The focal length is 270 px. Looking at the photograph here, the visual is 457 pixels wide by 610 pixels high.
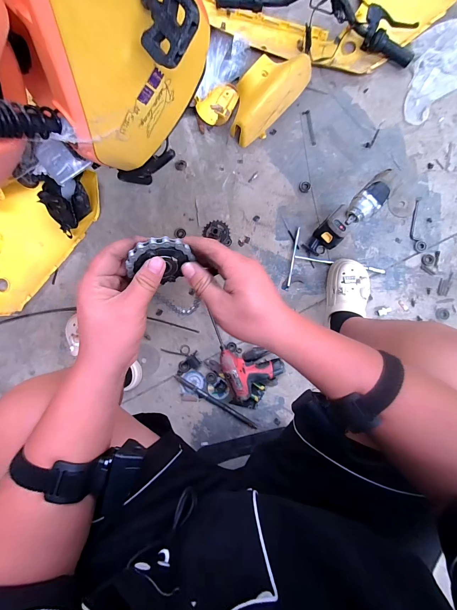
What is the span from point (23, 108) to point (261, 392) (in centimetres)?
84.6

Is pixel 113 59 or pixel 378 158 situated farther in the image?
pixel 378 158

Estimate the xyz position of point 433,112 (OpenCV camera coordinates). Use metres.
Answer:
(0.671, -0.628, 0.892)

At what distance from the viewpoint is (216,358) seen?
0.854m

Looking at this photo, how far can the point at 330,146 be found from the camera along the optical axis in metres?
0.895

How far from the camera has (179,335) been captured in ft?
2.828

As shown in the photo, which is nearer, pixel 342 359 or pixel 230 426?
pixel 342 359

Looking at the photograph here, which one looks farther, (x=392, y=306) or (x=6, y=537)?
(x=392, y=306)

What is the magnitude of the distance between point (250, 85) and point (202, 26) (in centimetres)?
35.6

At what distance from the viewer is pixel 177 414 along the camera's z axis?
0.855 metres

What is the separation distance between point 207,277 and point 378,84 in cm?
106.0

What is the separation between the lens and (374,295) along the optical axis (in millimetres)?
881

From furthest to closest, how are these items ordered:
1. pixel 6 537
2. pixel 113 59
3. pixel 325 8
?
pixel 325 8 > pixel 113 59 > pixel 6 537

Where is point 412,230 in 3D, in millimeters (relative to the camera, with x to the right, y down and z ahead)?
(597, -240, 884)

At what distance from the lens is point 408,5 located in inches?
34.38

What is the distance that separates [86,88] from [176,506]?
63.6 centimetres

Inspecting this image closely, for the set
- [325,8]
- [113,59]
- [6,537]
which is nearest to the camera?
[6,537]

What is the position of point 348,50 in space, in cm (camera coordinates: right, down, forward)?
(40.2, -85.3, 91.5)

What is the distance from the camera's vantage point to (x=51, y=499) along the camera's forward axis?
0.256 metres

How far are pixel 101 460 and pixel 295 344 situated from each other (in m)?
0.234

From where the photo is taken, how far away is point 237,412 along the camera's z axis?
84.9 centimetres

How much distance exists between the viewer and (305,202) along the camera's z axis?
878mm

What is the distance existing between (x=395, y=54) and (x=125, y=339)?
3.984ft
